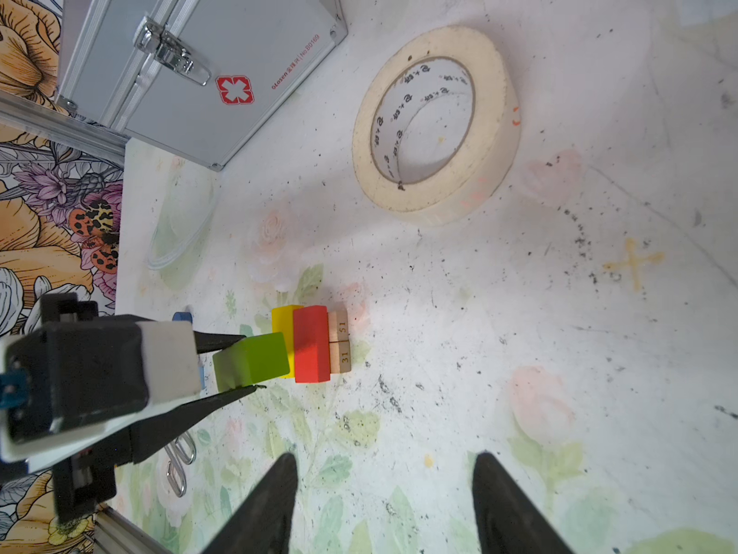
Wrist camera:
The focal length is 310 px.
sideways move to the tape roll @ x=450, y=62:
Right: 4.5cm.
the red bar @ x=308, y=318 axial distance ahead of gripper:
16.6cm.
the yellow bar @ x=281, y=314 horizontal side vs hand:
Left.
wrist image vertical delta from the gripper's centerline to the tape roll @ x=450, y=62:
Up: 12.2cm.
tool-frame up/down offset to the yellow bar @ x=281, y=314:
Down: 5.8cm.
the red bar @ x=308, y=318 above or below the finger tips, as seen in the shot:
Above.
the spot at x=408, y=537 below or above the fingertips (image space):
Below.
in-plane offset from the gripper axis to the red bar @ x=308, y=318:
Left: 6.3cm; down: 5.0cm.
